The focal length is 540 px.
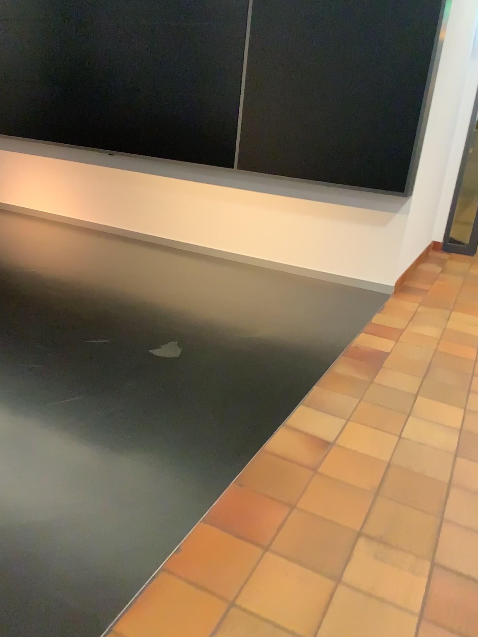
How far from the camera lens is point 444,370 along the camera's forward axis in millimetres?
3277

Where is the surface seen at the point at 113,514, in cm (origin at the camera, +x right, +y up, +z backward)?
(-43, -68, -186)

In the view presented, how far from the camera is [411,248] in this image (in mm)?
4729

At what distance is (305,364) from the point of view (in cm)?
318

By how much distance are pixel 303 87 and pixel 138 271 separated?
2.05 m

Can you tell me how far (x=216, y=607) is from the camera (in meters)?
1.55

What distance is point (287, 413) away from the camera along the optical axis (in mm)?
2631

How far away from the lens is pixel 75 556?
167 cm

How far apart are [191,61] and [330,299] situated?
2.45m

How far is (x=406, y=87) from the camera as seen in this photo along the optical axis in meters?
4.00

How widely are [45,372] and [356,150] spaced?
2.95 m

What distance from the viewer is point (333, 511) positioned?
1986 millimetres

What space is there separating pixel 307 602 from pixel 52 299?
287 cm

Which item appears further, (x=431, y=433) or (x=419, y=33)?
(x=419, y=33)

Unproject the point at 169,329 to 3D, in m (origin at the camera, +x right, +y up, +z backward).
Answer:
(-0.46, -0.07, -3.49)

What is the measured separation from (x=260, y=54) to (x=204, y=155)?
3.27ft

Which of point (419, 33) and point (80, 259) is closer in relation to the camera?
point (419, 33)

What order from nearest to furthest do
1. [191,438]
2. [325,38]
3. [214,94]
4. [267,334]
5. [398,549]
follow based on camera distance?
[398,549]
[191,438]
[267,334]
[325,38]
[214,94]

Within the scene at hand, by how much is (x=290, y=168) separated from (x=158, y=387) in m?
2.61

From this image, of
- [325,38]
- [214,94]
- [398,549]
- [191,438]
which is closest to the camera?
[398,549]

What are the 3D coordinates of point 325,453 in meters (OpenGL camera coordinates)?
(0.38, -0.59, -2.34)

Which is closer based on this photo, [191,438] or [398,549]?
[398,549]

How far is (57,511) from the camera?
185 centimetres
